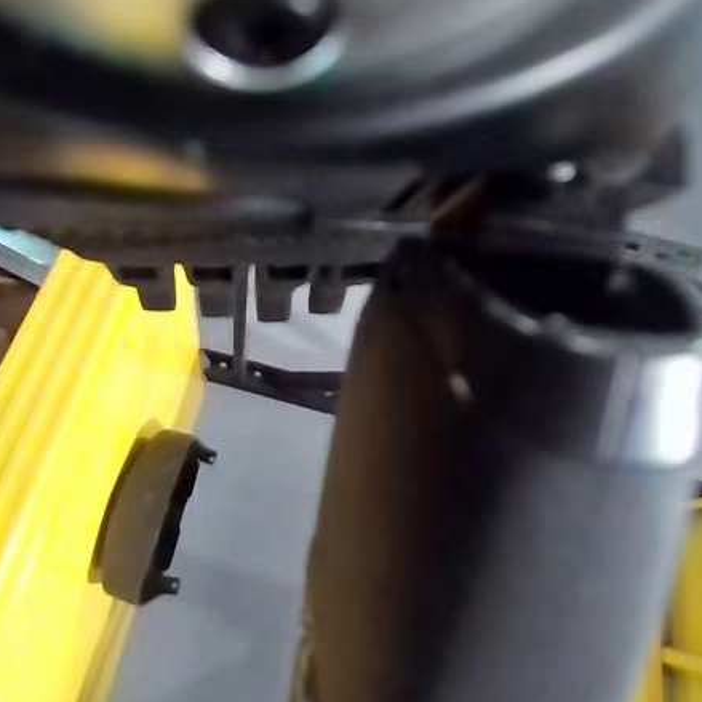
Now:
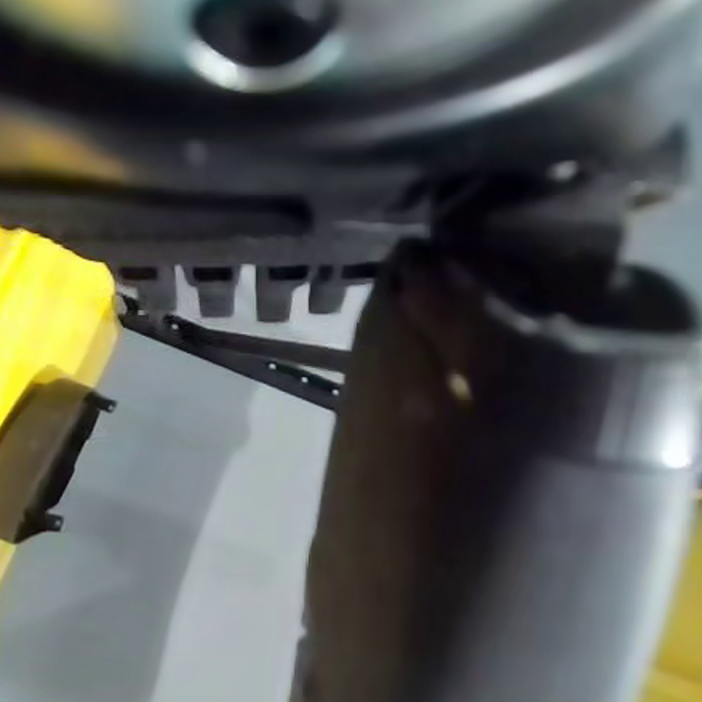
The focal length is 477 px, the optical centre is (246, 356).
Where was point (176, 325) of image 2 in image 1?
[259, 372]
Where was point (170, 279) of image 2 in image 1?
on the gripper
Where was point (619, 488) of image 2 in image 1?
on the gripper
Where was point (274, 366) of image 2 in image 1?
hidden
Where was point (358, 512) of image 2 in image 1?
on the gripper
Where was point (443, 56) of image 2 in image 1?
moved
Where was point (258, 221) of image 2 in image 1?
on the gripper
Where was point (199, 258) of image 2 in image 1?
on the gripper
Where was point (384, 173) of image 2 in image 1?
on the gripper
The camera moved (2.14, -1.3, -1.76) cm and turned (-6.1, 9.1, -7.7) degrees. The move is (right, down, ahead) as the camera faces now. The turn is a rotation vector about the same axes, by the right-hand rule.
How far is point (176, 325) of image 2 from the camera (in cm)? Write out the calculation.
Match in image 1: (259, 372)
Lens distortion: small
With the camera's turn undone = (259, 372) rotated by (6.1, -9.1, 7.7) degrees = (184, 318)
Shift in x = 184 − 176 = 8 px, too small to triangulate
Estimated depth ≈ 73.2 cm
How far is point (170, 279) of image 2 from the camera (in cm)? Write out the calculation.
Match in image 1: it moves with the camera, so can't triangulate
Estimated depth ≈ 9.7 cm
